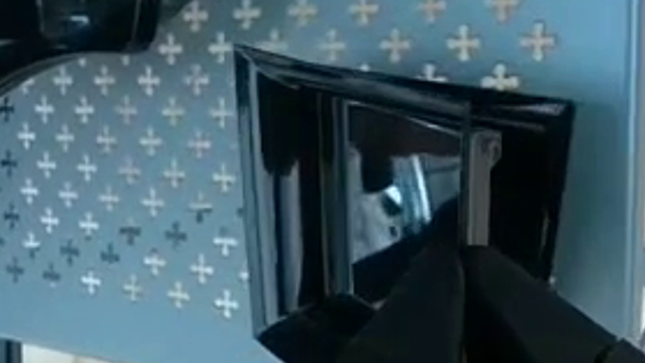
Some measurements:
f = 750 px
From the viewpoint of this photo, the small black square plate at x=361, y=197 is 0.14 m away.
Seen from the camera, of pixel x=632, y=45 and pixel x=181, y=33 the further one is pixel x=181, y=33.
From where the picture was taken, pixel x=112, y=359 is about 0.22 m away.
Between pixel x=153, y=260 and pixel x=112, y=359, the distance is 0.03 m.
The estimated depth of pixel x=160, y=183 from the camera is 0.20 m.
